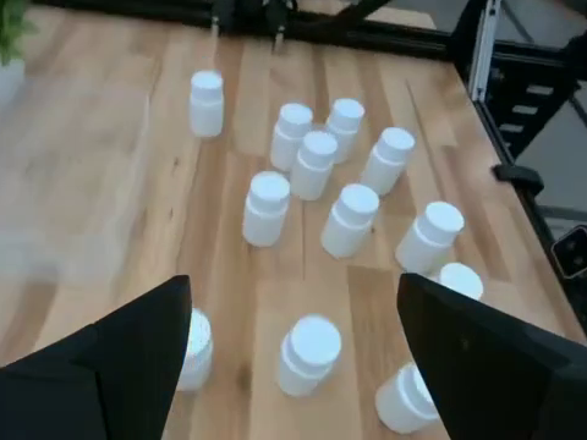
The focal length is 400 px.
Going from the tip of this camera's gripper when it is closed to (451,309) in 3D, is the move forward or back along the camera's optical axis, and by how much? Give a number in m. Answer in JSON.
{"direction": "back", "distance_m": 0.026}

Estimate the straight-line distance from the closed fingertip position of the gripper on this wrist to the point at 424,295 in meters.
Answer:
0.033

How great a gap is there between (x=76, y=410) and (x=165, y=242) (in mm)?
342

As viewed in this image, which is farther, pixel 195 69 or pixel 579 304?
pixel 195 69

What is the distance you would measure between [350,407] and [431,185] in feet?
0.964

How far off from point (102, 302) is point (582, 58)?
2.793 ft

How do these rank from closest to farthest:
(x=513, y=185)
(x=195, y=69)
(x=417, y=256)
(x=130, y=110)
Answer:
(x=417, y=256) → (x=130, y=110) → (x=513, y=185) → (x=195, y=69)

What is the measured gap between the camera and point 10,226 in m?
0.356

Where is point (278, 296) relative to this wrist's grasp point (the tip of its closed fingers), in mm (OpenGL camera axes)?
(-16, -50, -255)

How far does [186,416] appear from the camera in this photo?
28.7cm

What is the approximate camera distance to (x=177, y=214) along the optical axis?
401 mm

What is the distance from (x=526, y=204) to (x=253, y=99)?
0.375 metres

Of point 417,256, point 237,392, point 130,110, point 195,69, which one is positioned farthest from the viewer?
point 195,69

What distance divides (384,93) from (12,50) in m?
0.486

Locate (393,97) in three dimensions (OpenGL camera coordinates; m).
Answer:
(0.149, 0.186, -0.613)

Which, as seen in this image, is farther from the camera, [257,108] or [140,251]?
[257,108]

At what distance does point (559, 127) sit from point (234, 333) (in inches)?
98.48

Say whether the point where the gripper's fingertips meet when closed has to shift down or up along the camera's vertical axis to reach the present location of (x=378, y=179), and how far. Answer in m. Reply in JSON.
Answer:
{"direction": "up", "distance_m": 0.066}

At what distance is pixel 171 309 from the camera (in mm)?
85

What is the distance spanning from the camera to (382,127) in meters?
0.558

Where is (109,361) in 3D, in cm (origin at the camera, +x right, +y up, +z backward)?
(-2.9, -2.2, -5.9)

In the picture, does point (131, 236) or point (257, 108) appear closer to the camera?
point (131, 236)

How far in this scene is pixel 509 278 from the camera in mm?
429

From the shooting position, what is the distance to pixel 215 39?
2.084ft

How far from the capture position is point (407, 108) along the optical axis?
60.0 centimetres

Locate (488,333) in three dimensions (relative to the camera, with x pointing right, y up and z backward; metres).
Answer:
(0.034, -0.020, -0.073)

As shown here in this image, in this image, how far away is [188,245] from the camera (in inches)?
15.00
